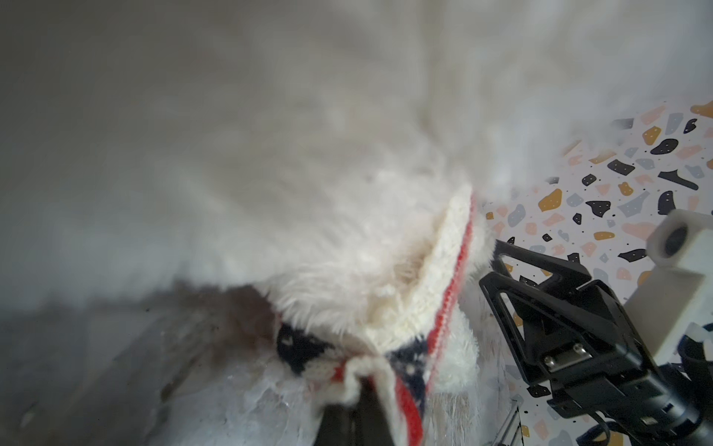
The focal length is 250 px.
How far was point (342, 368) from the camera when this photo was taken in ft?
0.28

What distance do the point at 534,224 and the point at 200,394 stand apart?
787 millimetres

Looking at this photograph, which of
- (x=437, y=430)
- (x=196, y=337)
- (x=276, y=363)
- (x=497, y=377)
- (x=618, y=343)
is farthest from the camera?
(x=497, y=377)

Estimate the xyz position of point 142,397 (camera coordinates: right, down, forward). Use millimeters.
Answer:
(-74, 54, 88)

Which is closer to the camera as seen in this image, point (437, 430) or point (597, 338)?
point (597, 338)

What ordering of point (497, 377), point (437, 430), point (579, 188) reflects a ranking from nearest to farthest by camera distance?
point (437, 430) → point (497, 377) → point (579, 188)

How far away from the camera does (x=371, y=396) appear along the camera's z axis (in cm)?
7.5

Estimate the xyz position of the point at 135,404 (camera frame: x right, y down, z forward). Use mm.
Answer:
(-75, 55, 87)

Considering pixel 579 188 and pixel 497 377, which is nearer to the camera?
pixel 497 377

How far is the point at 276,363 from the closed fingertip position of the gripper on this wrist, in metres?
0.06

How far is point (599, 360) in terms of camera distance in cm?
16.0

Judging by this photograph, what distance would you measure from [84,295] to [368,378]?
0.10 meters

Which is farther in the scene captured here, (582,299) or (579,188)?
(579,188)

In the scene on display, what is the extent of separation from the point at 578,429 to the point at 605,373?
589 mm

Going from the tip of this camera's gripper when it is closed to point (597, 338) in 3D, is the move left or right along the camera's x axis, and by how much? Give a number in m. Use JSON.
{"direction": "right", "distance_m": 0.160}

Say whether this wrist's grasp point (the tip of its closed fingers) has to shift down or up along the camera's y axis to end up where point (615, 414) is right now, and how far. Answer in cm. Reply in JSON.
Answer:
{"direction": "down", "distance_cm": 7.2}

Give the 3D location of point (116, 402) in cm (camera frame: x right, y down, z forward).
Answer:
(-7.9, 5.2, 8.3)

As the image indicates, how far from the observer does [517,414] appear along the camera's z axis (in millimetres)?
597

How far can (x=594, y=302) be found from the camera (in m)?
0.20

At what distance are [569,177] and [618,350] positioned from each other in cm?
65.6

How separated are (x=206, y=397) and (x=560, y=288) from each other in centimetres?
27.3

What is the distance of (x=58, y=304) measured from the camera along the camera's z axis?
7.7 centimetres

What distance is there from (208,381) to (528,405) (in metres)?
0.76

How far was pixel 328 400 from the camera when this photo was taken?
0.07m

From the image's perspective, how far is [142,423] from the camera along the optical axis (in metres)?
0.09

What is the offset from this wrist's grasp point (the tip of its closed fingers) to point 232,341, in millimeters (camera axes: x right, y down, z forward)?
(-54, -5, 21)

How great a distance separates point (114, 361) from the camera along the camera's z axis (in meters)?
0.08
